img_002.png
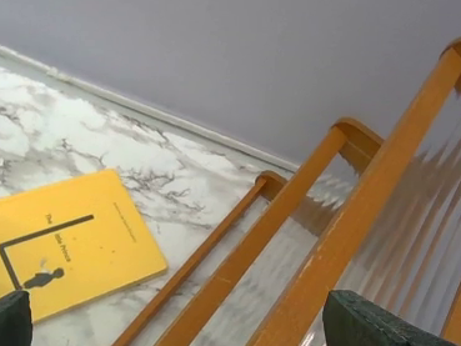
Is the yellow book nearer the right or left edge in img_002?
Left.
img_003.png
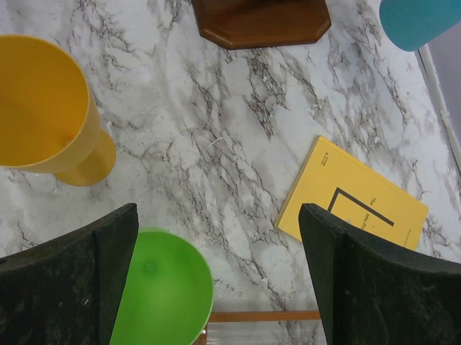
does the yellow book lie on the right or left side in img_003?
Right.
